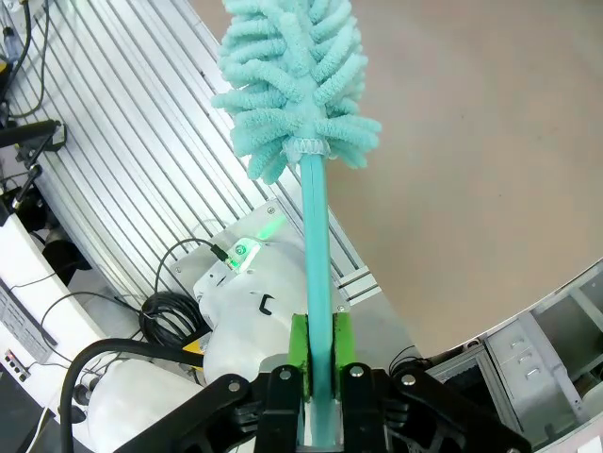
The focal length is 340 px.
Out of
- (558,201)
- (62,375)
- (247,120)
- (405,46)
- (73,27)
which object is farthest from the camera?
(62,375)

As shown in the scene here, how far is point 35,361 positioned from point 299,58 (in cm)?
93.8

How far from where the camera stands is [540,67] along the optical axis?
11.08 inches

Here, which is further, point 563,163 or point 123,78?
point 123,78

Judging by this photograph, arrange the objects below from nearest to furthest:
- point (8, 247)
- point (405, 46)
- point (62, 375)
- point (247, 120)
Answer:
point (247, 120)
point (405, 46)
point (8, 247)
point (62, 375)

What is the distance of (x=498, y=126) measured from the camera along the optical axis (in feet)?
1.041

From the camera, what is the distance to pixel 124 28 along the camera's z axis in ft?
1.413

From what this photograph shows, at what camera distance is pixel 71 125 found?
1.643ft

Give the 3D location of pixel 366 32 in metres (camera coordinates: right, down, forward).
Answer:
(0.067, -0.205, 0.297)

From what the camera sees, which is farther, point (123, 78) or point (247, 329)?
point (123, 78)

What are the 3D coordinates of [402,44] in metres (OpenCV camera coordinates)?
(0.105, -0.194, 0.298)

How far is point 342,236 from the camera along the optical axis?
0.537m

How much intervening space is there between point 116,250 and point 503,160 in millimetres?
653

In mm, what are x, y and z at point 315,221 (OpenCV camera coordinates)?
(6, -5, 123)

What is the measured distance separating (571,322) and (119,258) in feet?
6.528

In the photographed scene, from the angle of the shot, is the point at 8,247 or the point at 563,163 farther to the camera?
the point at 8,247

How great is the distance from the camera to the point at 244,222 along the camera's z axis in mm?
539

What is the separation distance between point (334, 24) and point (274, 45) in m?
0.026

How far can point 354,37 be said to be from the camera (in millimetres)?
118

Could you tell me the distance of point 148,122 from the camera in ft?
1.615

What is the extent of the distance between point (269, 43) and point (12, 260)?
704 mm

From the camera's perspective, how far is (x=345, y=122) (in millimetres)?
120

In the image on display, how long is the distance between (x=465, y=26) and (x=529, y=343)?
1439 millimetres
